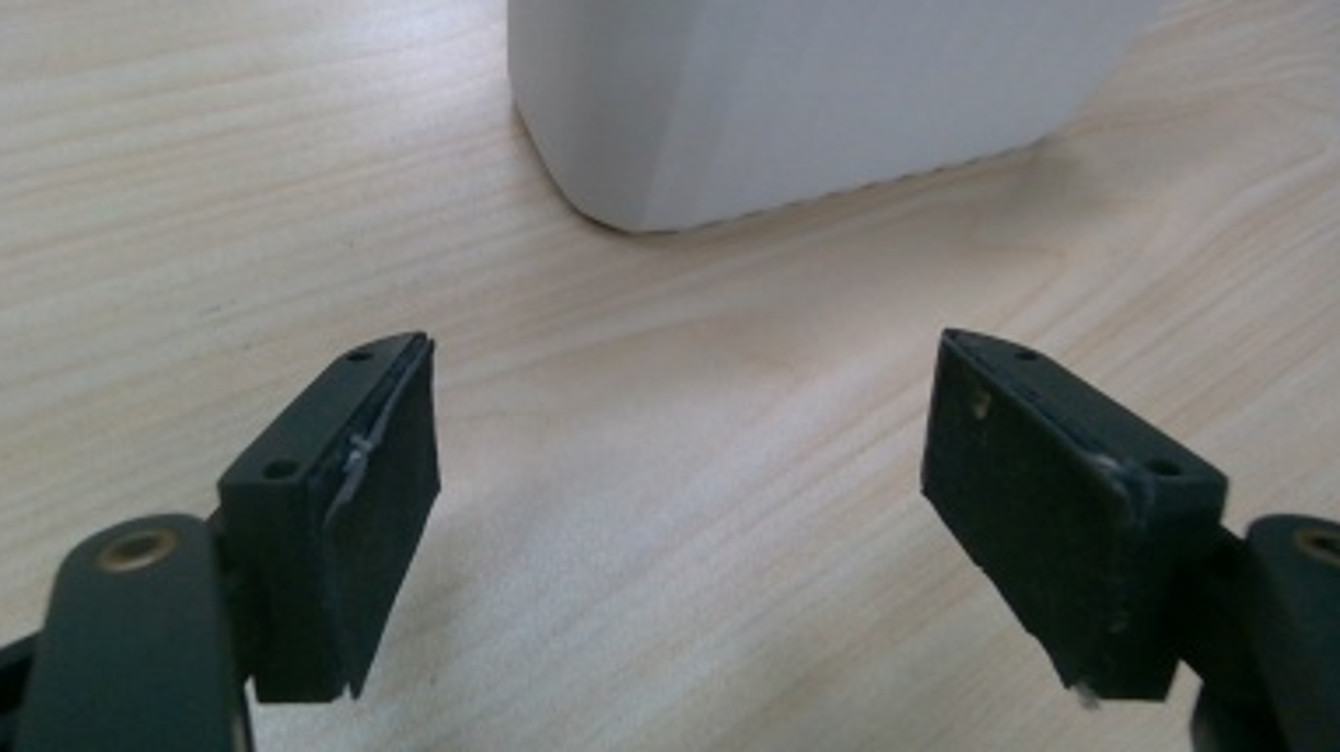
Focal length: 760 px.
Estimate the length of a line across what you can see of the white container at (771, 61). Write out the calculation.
True size: about 13.8 cm
Edges: (512, 71), (1103, 71)
Size in the image = 1103 - 512 = 591 px
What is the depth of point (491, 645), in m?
0.122
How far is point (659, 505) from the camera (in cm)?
13.8
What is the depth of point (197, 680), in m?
0.051
